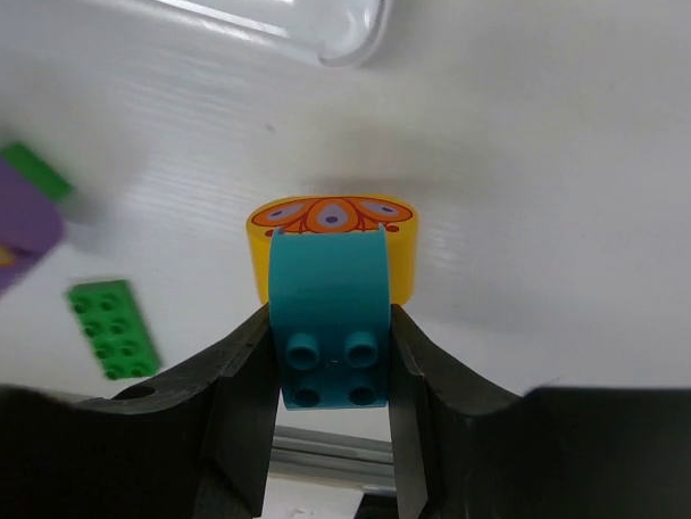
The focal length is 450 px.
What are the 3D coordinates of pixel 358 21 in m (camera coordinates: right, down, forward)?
(0.005, -0.099, 0.182)

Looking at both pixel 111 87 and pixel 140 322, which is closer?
pixel 111 87

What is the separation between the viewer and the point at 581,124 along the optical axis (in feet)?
0.676

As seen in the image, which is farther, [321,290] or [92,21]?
[92,21]

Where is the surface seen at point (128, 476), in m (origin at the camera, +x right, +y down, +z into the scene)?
(-0.025, 0.025, 0.052)

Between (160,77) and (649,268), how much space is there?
0.269 meters

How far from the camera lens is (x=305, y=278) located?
12.4cm

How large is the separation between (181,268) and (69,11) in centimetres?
12.6

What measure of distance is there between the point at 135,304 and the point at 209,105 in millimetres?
123

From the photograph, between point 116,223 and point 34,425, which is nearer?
point 34,425

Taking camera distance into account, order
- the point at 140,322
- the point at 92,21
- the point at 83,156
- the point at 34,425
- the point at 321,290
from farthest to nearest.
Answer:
1. the point at 140,322
2. the point at 83,156
3. the point at 92,21
4. the point at 321,290
5. the point at 34,425

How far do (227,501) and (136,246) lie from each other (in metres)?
0.187

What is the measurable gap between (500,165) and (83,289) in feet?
0.752

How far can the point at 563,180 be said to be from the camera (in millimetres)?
219

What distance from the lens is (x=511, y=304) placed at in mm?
255

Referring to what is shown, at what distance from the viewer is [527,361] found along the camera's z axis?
0.906ft

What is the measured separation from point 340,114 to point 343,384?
0.126m

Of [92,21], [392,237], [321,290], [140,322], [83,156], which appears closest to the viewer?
[321,290]

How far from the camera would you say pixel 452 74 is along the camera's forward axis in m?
0.196

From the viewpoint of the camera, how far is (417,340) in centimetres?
10.6

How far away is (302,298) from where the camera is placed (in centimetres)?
12.3

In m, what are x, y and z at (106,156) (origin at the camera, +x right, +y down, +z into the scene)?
(-0.115, -0.049, 0.214)

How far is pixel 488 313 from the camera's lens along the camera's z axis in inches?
10.18
